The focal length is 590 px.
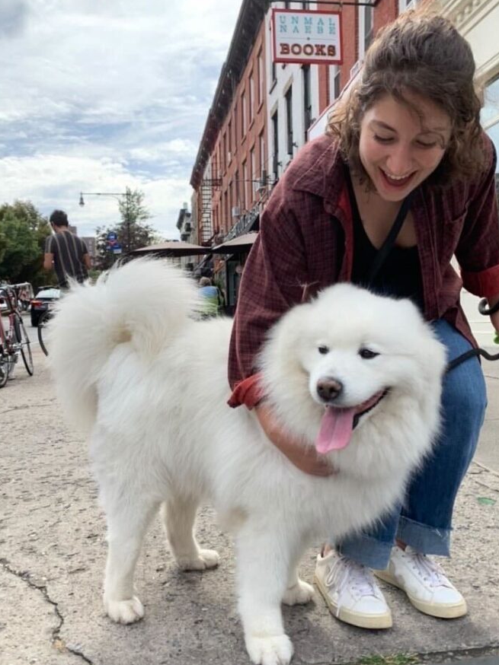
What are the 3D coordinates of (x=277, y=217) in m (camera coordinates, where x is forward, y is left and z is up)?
(1.85, -0.09, 0.36)

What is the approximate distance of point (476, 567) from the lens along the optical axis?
7.20 ft

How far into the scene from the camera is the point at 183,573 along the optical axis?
2.22 m

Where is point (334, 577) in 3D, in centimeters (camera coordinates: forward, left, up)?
(201, -29, -84)

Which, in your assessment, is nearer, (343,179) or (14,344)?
(343,179)

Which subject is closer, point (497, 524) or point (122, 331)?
point (122, 331)

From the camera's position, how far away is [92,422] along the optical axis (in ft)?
6.97

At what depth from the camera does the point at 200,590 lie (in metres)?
2.08

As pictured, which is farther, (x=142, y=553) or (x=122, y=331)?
(x=142, y=553)

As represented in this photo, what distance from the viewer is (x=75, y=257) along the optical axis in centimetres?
687

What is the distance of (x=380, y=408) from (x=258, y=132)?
2416 centimetres

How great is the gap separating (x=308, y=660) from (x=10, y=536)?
1432 mm

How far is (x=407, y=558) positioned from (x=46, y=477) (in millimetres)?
2101

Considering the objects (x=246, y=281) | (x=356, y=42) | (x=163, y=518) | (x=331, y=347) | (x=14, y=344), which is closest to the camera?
(x=331, y=347)

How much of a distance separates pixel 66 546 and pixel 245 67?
27.6m

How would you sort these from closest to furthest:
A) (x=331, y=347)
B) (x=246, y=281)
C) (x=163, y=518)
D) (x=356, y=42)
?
1. (x=331, y=347)
2. (x=246, y=281)
3. (x=163, y=518)
4. (x=356, y=42)

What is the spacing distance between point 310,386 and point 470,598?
1.04 metres

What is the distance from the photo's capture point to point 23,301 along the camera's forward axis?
27.1 ft

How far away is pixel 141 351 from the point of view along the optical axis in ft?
6.46

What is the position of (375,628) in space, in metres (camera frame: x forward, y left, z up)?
(1.80, -0.39, -0.91)

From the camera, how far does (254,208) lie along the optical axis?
24.9 metres

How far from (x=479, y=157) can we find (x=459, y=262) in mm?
474

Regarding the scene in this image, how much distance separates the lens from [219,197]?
37.1 m
